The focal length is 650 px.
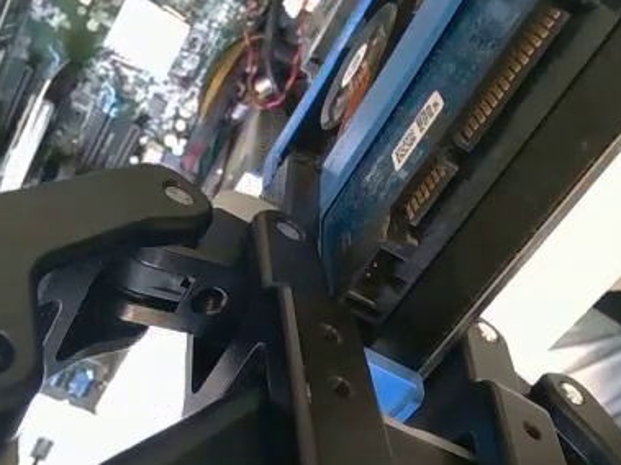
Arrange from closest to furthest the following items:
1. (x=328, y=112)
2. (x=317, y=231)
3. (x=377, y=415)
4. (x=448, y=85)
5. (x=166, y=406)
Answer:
(x=377, y=415), (x=448, y=85), (x=317, y=231), (x=328, y=112), (x=166, y=406)

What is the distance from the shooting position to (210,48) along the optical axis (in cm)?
46.2

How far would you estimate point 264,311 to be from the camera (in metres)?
0.096

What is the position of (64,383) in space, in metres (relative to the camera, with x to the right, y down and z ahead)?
(-0.170, 0.105, 0.453)

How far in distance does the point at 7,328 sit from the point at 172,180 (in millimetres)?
46

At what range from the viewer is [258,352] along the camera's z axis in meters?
0.094

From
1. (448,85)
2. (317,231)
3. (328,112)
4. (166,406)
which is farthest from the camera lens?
(166,406)

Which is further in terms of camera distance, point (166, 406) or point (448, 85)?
point (166, 406)

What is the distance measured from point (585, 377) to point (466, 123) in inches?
36.01

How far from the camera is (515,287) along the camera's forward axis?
59.6cm

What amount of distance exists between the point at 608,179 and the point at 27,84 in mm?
465

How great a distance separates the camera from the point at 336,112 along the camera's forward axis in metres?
0.169

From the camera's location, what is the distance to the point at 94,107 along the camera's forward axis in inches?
19.04

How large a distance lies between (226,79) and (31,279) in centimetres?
35.1

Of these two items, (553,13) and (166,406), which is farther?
(166,406)

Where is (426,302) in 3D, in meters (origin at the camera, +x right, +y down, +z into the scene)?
(0.021, 0.012, 0.114)

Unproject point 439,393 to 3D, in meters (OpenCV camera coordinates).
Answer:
(0.023, 0.029, 0.116)

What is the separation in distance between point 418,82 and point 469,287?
0.040 m

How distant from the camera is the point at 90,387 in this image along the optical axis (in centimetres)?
45.2

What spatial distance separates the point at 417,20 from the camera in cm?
13.2

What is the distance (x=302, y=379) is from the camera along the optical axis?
0.081 m

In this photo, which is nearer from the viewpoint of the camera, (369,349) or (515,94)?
(515,94)

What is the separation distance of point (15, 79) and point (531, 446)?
47.4 centimetres
